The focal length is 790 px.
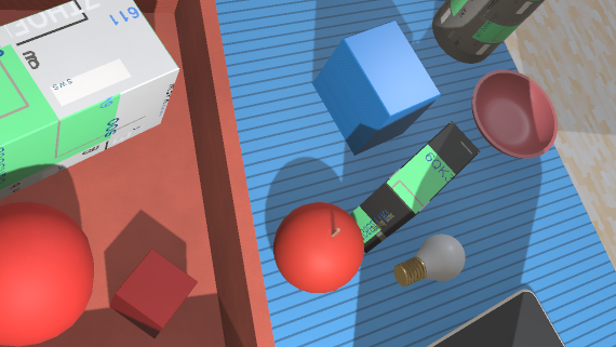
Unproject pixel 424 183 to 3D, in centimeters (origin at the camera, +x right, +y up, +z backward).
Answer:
(7.5, -0.6, -50.3)

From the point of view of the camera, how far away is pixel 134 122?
0.520m

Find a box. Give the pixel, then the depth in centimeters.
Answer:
(414, 185), 50.0 centimeters

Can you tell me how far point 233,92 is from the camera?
583 mm

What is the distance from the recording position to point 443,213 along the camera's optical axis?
600 mm

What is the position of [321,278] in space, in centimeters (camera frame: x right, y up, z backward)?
(0.9, -6.6, -50.2)

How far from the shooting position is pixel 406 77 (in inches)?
21.65

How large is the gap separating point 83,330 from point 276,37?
0.849ft

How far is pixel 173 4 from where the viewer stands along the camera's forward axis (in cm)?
57.8

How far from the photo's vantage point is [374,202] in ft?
1.696

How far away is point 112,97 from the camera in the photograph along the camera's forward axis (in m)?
0.462

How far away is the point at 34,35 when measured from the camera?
46.1 cm

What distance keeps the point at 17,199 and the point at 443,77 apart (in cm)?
33.9
